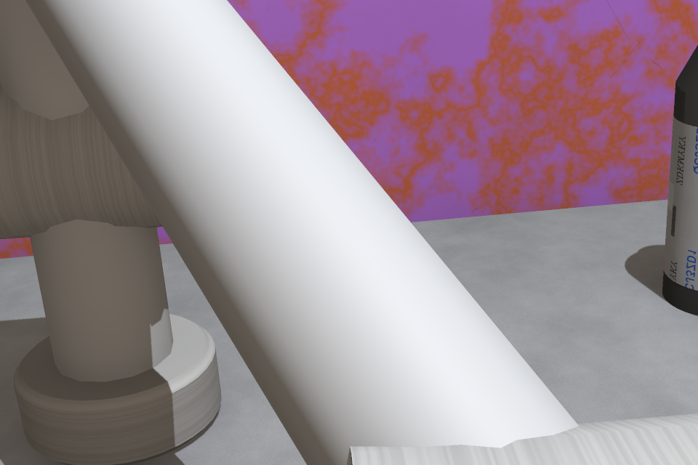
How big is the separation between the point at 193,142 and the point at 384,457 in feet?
0.339

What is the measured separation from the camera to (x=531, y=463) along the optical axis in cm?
18.4

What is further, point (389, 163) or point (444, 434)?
point (389, 163)

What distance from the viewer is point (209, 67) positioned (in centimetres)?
26.3

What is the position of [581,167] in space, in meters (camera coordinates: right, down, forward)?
(0.165, -0.046, 0.688)

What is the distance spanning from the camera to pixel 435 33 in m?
0.644

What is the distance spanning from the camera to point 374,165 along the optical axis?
67.4 cm

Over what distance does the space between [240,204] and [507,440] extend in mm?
88

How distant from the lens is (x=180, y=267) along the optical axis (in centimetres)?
64.2

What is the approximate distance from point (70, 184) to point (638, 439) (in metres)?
0.272

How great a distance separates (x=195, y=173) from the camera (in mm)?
248

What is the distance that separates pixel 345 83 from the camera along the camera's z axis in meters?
0.651

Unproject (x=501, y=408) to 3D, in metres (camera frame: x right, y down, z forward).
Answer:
(0.031, 0.036, 0.197)

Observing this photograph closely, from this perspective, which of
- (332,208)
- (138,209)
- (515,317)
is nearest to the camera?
(332,208)

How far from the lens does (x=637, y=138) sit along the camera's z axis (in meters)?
0.683

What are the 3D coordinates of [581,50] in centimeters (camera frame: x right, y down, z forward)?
(15.7, -12.3, 65.7)

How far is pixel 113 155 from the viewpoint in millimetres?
390

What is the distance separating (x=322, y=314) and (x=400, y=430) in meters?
0.033

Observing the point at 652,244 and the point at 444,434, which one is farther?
the point at 652,244

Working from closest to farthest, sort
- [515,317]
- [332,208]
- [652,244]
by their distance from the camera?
[332,208]
[515,317]
[652,244]

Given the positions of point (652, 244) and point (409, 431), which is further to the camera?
point (652, 244)

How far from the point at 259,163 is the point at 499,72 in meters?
0.444

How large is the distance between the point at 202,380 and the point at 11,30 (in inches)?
6.85
